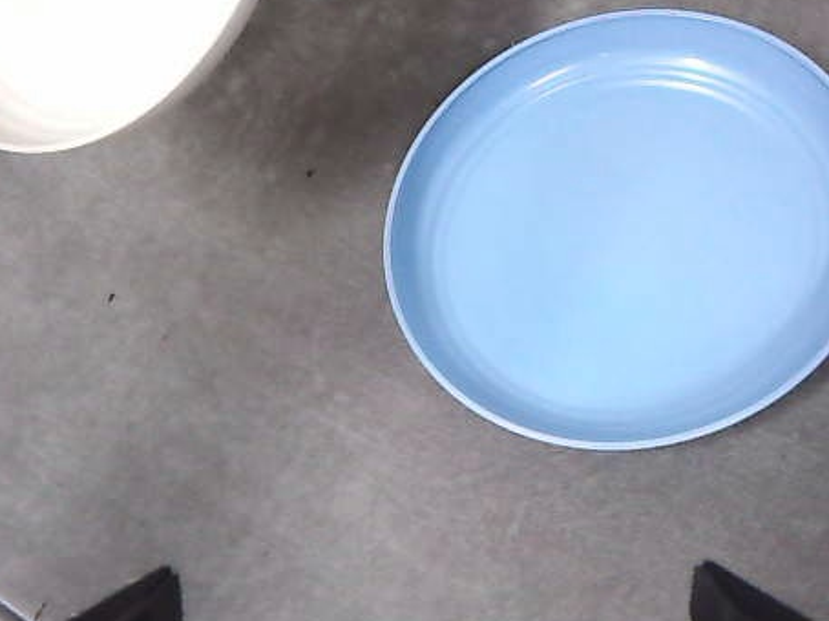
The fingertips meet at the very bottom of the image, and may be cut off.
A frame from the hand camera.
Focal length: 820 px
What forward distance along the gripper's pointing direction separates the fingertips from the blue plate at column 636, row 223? 10.1 in
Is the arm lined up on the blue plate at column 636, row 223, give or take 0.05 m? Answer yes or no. No
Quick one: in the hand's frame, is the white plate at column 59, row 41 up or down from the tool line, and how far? Up: 3.3 in
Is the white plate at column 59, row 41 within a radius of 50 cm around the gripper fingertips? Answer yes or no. Yes
